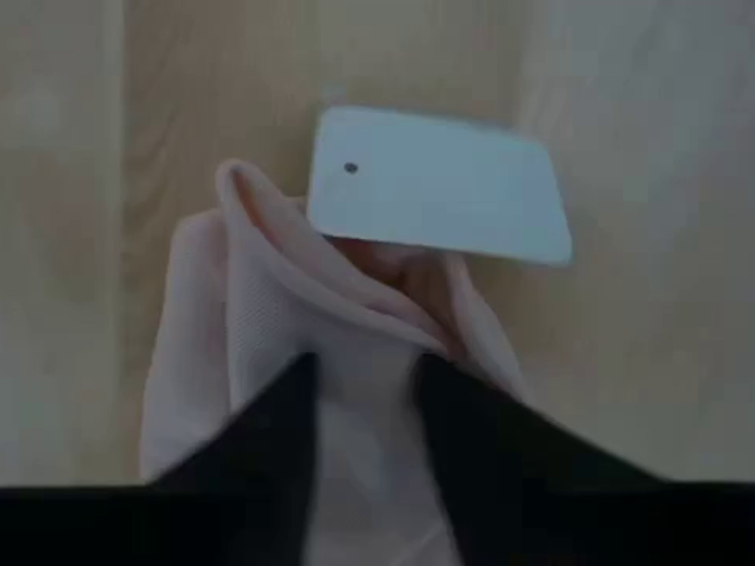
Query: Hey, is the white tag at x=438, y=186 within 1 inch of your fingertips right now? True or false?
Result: False.
